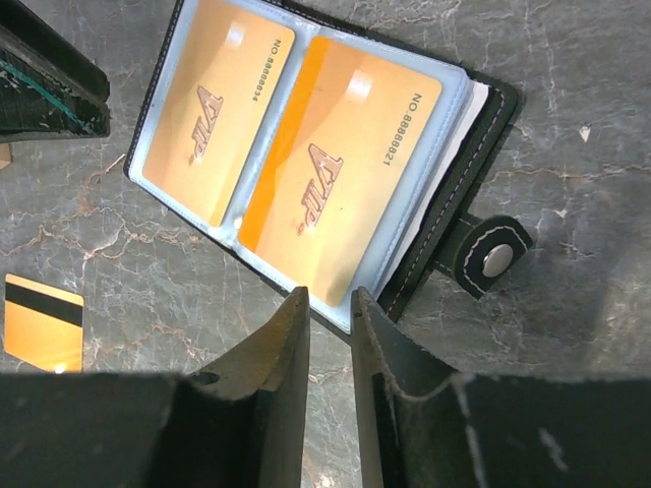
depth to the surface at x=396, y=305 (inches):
6
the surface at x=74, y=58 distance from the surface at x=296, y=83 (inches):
4
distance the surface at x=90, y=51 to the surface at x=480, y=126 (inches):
9
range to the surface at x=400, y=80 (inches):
6
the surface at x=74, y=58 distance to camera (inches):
8
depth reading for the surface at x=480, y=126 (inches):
5
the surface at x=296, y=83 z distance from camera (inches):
6
